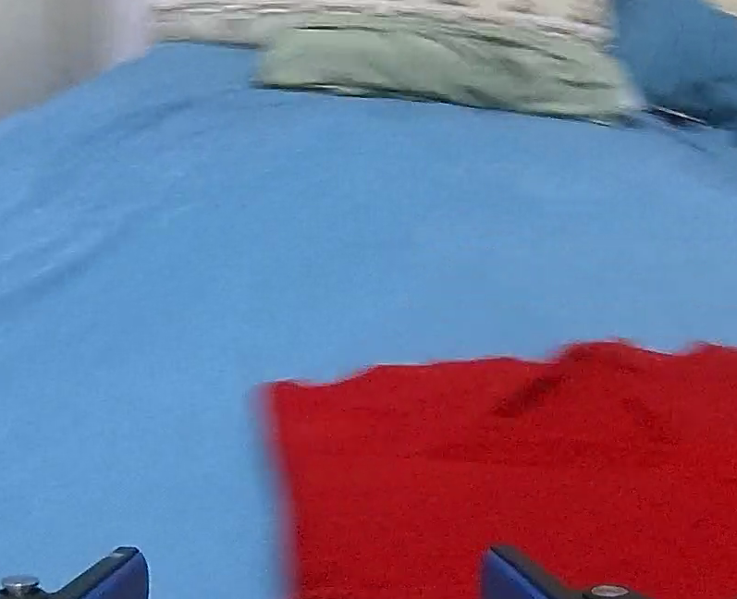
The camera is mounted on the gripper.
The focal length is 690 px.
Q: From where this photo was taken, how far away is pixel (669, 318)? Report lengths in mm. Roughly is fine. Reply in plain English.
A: The distance from the camera to pixel (669, 318) is 423 mm.
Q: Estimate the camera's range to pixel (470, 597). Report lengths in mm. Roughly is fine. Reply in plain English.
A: From the lens, pixel (470, 597) is about 196 mm away.
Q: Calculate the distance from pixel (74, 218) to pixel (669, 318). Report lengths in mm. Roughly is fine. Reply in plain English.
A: The distance separating pixel (74, 218) and pixel (669, 318) is roughly 423 mm.
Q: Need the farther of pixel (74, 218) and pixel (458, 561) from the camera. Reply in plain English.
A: Between pixel (74, 218) and pixel (458, 561), the greater distance from the camera belongs to pixel (74, 218).
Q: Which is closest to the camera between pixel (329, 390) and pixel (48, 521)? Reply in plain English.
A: In this photo, of pixel (329, 390) and pixel (48, 521), the one closer to the camera is pixel (48, 521).
